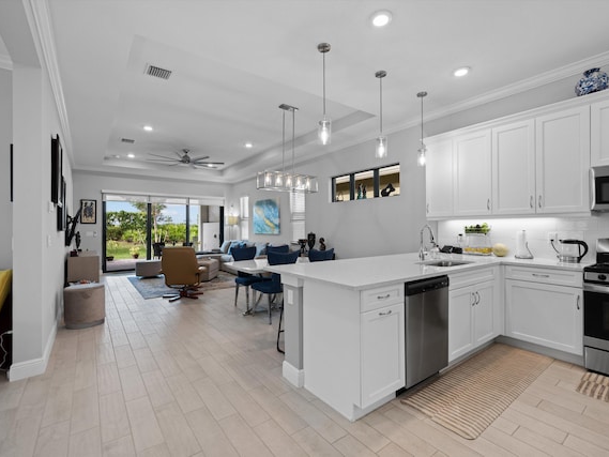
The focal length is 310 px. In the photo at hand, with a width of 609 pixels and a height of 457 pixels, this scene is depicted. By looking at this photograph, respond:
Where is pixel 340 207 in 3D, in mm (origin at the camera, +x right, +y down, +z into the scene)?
(673, -400, 5849)

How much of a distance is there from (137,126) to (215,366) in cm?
470

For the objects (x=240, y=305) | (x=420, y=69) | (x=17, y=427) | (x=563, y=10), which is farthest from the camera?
(x=240, y=305)

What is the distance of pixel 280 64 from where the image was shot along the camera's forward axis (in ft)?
10.2

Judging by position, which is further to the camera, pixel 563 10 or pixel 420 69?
pixel 420 69

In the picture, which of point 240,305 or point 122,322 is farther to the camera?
point 240,305

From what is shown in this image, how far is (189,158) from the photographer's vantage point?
7.31 meters

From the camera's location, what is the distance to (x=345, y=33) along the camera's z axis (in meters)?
2.67

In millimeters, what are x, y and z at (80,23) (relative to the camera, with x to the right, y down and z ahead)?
(-1735, -1593, 2386)

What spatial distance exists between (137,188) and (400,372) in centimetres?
862

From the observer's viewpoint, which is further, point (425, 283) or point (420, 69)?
point (420, 69)

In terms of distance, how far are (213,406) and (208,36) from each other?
2.92 meters

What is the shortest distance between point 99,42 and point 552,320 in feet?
15.7

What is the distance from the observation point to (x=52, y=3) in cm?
220

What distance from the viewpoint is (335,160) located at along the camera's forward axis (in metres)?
5.97

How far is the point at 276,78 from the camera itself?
11.1 feet

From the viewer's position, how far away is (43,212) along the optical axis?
269 centimetres

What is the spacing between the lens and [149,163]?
28.2 ft

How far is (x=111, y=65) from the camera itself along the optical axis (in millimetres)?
2998

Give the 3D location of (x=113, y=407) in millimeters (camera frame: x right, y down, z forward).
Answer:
(-1352, 1267, 2188)

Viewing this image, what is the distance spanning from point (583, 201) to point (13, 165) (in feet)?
16.7

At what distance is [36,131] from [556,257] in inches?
205

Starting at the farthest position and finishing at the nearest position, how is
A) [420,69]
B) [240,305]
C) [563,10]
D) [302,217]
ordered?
[302,217] → [240,305] → [420,69] → [563,10]
